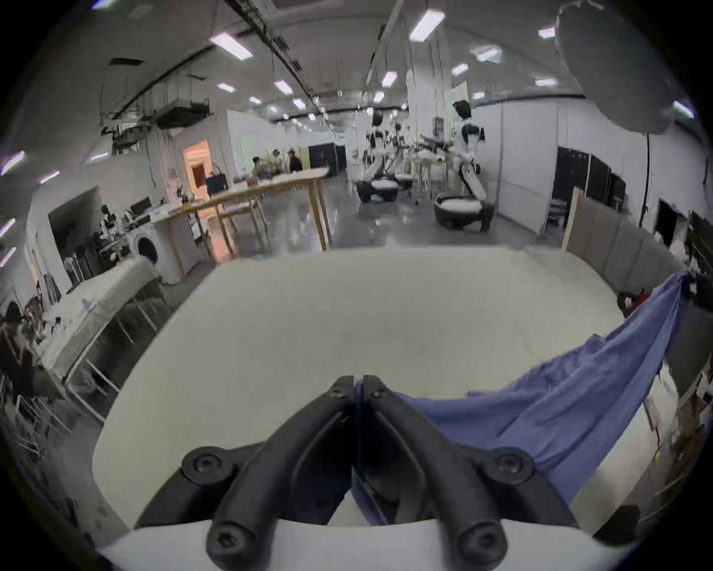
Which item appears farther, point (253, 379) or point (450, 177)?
point (450, 177)

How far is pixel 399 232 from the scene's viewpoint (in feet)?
7.594

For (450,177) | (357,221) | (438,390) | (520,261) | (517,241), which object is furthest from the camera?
(450,177)

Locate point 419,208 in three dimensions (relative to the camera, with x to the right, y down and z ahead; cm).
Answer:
(96.2, -120.0, 303.3)

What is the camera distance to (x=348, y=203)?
11.954 ft

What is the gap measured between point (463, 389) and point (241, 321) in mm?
642

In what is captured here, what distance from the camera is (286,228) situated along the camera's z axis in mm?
2829

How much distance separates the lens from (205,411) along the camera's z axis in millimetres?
345

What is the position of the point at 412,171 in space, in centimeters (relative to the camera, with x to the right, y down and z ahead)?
(123.1, -253.6, 413.9)

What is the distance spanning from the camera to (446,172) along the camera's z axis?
12.509ft

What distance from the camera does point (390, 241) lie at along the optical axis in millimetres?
2127

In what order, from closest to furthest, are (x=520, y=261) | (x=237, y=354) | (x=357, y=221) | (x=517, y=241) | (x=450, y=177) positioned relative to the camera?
1. (x=237, y=354)
2. (x=520, y=261)
3. (x=517, y=241)
4. (x=357, y=221)
5. (x=450, y=177)

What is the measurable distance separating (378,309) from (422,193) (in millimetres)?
4025

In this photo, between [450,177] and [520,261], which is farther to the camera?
[450,177]

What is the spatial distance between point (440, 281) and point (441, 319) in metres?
0.195

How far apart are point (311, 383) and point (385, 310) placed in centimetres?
28.9

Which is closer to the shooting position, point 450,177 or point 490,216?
point 490,216

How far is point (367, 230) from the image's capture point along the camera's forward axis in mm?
2430

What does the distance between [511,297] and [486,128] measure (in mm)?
3375

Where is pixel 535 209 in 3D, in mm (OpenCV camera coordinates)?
(2289, -985, 1945)

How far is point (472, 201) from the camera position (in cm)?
207.5

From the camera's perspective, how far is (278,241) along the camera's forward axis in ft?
7.926

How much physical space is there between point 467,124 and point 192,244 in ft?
11.029
